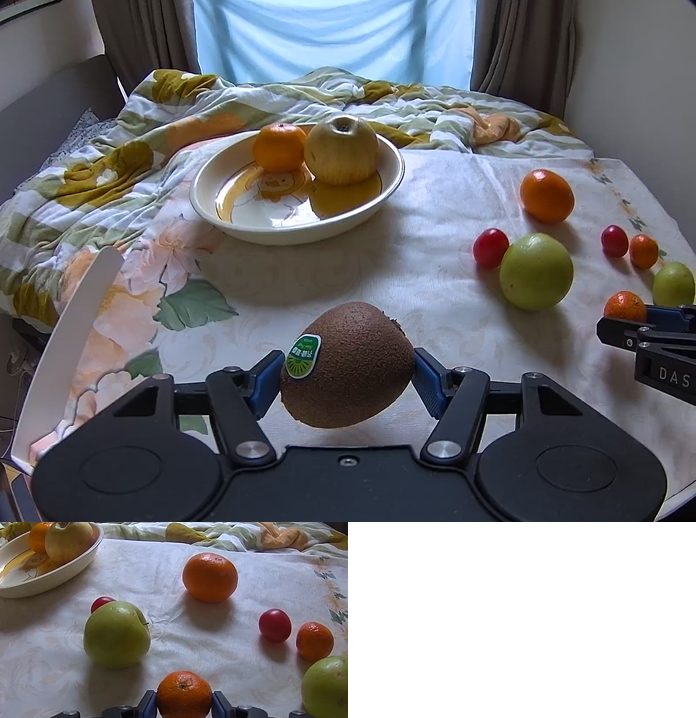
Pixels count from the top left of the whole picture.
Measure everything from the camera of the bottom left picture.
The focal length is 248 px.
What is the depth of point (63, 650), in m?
0.209
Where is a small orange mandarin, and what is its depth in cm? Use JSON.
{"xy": [184, 703], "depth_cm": 12.2}
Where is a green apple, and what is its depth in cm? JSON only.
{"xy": [116, 634], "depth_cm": 16.9}
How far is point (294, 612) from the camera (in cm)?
25.1
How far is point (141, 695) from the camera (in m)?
0.181
